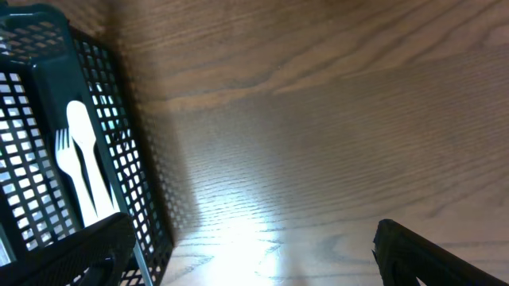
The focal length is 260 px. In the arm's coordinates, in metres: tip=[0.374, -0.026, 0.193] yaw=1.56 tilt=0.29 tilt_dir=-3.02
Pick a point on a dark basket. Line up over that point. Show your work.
Dark basket: at (59, 67)
Where the gripper would land: (260, 146)
Offset right in the image: about -0.229 m
Offset up in the image: about 0.091 m
Image right, in the arm's axes = (cos(yaw), sin(yaw)) = (cos(1.56), sin(1.56)) = (0.011, 1.000)
Image up, in the arm's axes = (-sin(yaw), cos(yaw)) = (-1.000, 0.011)
Move = offset right * image right + offset up * image up = -0.229 * (0.011, 1.000) + 0.091 * (-1.000, 0.011) = (-0.094, -0.228) m
Goal = tip + move = (0.374, -0.026) + (-0.094, -0.228) = (0.280, -0.254) m
Distance to move = sqrt((-0.094)^2 + (-0.228)^2) = 0.247 m
Lined up to begin with (within 0.02 m)? 0.247 >= 0.02, so no
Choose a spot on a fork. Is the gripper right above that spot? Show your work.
Fork: at (67, 161)
Where the gripper would land: (260, 146)
Offset right in the image: about -0.225 m
Offset up in the image: about -0.018 m
Image right, in the arm's axes = (cos(yaw), sin(yaw)) = (cos(1.56), sin(1.56)) = (0.011, 1.000)
Image up, in the arm's axes = (-sin(yaw), cos(yaw)) = (-1.000, 0.011)
Move = offset right * image right + offset up * image up = -0.225 * (0.011, 1.000) + (-0.018) * (-1.000, 0.011) = (0.016, -0.225) m
Goal = tip + move = (0.374, -0.026) + (0.016, -0.225) = (0.390, -0.251) m
Distance to move = sqrt(0.016^2 + (-0.225)^2) = 0.226 m
Lined up (within 0.02 m)? 0.226 >= 0.02, so no
